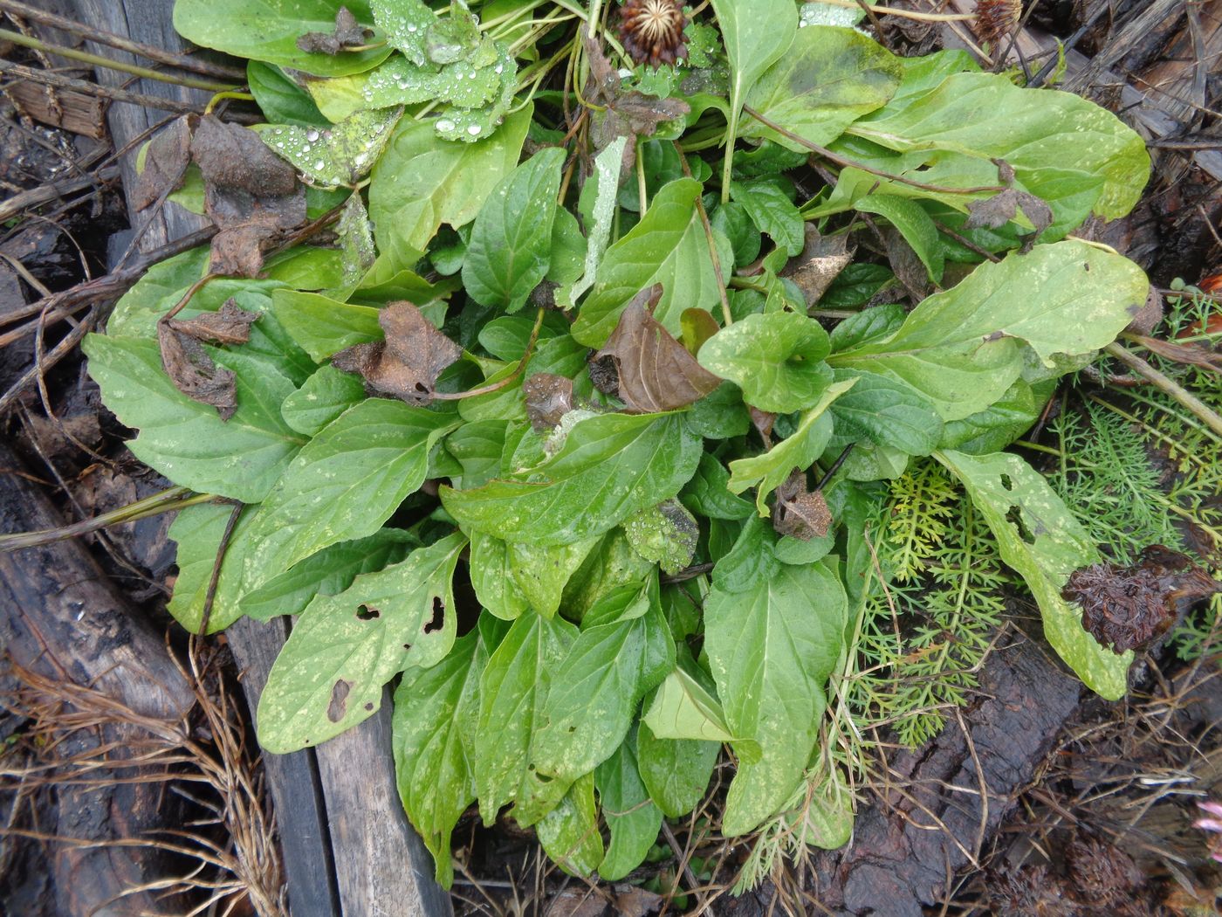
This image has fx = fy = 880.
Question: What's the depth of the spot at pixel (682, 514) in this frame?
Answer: 24.7 centimeters

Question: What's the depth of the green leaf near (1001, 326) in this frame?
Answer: 23.7 centimeters

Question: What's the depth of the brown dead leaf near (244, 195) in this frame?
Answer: 25.6 centimeters

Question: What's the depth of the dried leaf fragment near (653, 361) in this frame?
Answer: 22.0 centimeters

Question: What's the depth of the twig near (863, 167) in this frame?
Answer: 23.8 centimeters

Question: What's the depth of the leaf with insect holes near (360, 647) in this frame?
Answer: 26.2 centimeters

